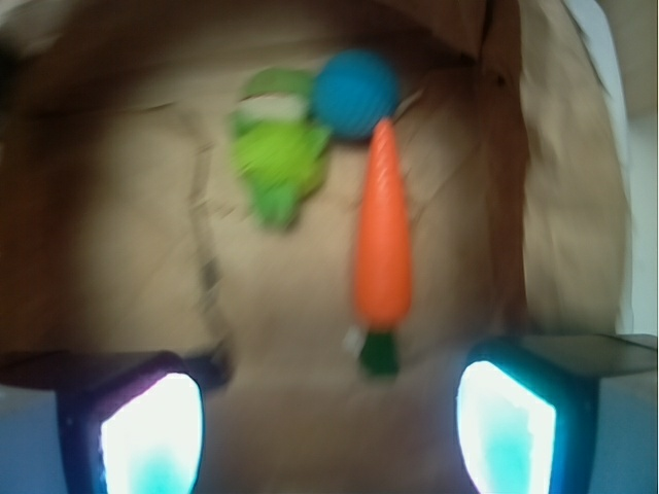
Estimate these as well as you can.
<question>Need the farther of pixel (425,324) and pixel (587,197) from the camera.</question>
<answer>Pixel (425,324).</answer>
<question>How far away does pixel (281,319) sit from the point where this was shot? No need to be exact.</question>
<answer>19cm.</answer>
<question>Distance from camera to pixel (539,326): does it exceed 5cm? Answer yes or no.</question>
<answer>Yes.</answer>
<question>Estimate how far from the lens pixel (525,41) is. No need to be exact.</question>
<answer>8cm.</answer>
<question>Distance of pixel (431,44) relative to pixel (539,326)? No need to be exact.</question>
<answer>15cm.</answer>
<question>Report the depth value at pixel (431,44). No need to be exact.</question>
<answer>17cm.</answer>
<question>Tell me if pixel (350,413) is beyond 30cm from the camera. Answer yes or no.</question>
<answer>No.</answer>
